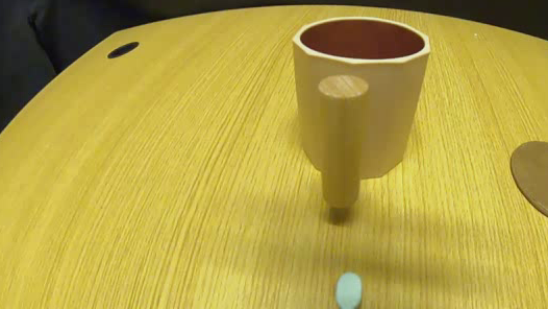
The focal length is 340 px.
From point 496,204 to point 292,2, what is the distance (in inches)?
19.03

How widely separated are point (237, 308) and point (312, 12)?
0.46 m

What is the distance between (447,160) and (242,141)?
0.15m

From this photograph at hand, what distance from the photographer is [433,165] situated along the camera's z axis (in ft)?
0.69

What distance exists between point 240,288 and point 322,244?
0.06m

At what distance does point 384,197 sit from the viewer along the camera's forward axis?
0.20m

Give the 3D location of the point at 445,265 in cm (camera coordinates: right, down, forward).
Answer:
(9.3, 6.7, 15.5)

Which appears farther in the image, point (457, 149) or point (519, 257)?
point (457, 149)

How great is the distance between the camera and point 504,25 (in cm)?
42.4

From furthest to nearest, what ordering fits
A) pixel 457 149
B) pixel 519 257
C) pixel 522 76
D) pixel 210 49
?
1. pixel 210 49
2. pixel 522 76
3. pixel 457 149
4. pixel 519 257

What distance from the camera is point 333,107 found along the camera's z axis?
0.14 m

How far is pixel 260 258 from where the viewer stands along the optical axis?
18.0cm

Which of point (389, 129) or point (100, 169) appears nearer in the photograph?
point (389, 129)

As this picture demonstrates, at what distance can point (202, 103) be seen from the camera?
30.6 centimetres

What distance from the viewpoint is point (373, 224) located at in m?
0.18

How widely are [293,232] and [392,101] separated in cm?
10.1

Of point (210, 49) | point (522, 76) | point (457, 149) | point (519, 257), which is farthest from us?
point (210, 49)

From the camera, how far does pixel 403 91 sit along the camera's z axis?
6.80 inches

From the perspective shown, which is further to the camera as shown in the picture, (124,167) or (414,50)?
(124,167)

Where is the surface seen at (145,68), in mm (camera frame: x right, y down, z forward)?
(-170, -133, 398)

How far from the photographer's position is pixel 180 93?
32.9cm

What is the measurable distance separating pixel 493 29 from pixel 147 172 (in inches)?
19.87

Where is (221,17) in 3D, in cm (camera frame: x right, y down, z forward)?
(-10.0, -25.5, 50.0)
